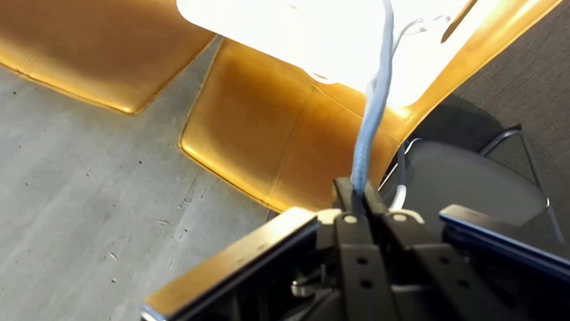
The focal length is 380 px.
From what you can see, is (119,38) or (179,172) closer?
(119,38)

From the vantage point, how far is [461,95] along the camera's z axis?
4.851 ft

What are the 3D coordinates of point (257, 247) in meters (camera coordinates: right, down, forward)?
(-0.008, 0.025, 0.110)

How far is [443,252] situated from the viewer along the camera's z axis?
102 mm

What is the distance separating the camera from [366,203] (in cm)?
14.6

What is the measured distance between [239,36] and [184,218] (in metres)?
0.314

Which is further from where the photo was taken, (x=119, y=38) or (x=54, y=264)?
(x=119, y=38)

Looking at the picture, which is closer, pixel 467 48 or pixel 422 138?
pixel 467 48

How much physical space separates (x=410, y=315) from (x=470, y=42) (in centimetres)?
65.1

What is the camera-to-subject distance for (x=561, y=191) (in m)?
1.669

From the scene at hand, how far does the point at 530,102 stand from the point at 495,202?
49.9cm

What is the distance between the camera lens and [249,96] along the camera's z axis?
0.683 m

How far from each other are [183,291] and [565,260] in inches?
3.92

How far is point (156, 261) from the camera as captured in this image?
0.584 metres

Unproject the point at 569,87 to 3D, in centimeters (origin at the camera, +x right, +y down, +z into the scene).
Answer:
(103.7, -26.8, 136.2)

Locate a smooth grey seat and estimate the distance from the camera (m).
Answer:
[470, 180], 1.175 m

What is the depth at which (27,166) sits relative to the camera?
585mm

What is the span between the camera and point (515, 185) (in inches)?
45.84
